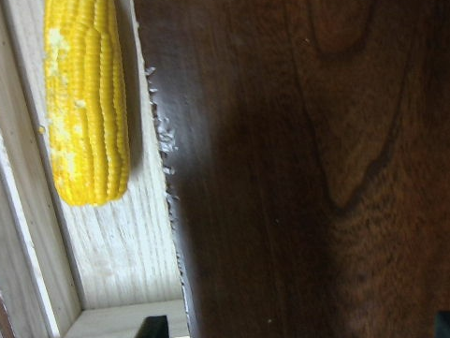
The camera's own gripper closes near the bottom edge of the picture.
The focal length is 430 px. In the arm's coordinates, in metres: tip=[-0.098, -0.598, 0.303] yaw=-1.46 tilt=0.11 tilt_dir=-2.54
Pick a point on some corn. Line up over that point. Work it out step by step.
Corn: pixel (86, 105)
Spot straight below the gripper: (277, 228)
Error right in the picture: about -0.118 m
Error up in the picture: about 0.073 m
Picture right, in the arm's axes = (cos(yaw), sin(yaw)) = (cos(-1.46), sin(-1.46)) = (0.111, -0.994)
Picture up, in the arm's axes = (-sin(yaw), cos(yaw)) = (0.994, 0.111)
Move = error right * picture right + error up * picture up = -0.118 * (0.111, -0.994) + 0.073 * (0.994, 0.111) = (0.059, 0.125) m
Target = tip + move = (-0.098, -0.598) + (0.059, 0.125) = (-0.039, -0.473) m
Distance to move = sqrt(0.059^2 + 0.125^2) = 0.138 m
Lined up before the move (within 0.02 m)? 0.138 >= 0.02, so no
